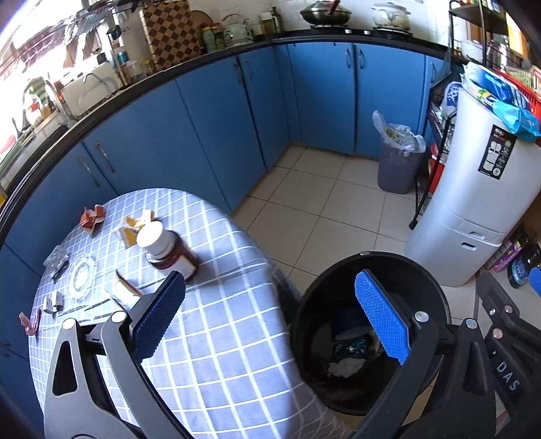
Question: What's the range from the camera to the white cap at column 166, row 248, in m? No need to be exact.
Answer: Looks like 0.17 m.

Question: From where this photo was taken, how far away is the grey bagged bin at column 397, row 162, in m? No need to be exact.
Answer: I'd estimate 0.85 m.

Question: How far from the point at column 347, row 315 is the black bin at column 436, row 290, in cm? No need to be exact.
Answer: 20 cm

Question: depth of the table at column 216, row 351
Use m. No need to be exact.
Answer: 0.16 m.

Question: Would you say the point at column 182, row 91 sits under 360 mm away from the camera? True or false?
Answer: False

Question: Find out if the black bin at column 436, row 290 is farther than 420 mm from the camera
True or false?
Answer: False

